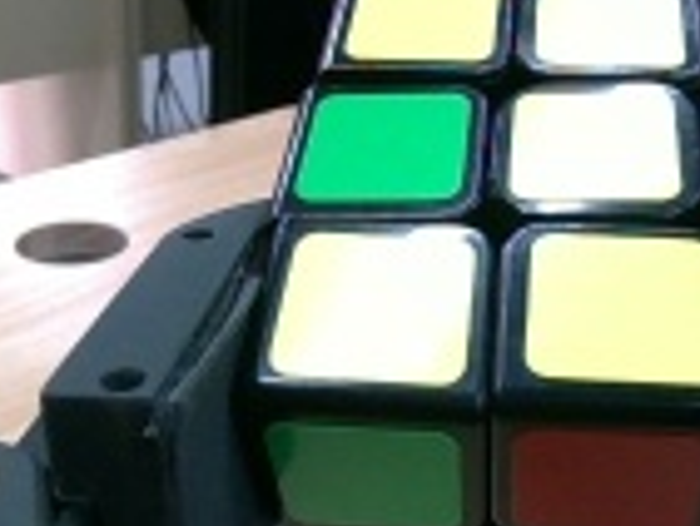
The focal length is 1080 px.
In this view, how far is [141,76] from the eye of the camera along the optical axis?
1.964 m

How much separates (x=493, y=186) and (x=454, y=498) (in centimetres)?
2.8

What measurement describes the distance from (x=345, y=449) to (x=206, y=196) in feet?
1.621

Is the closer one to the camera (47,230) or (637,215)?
(637,215)

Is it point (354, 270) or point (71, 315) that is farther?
point (71, 315)

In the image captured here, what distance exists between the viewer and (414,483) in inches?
3.45

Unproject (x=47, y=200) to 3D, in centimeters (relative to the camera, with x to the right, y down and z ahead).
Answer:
(-14.7, -3.1, 55.6)

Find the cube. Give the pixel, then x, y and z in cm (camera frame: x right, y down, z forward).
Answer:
[618,379], at (2.0, 0.9, 8.0)

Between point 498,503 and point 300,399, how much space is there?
19 millimetres

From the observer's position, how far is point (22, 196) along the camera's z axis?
55.8cm

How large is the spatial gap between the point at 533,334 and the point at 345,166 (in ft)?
0.088

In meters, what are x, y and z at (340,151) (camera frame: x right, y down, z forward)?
(-0.001, -0.011, 0.103)

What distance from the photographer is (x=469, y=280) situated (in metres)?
0.089

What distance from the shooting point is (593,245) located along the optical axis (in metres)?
0.089

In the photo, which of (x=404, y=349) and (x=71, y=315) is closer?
(x=404, y=349)

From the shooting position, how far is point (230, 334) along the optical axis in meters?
0.085

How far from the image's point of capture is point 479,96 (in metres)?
0.110

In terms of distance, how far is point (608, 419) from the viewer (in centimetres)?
7.9
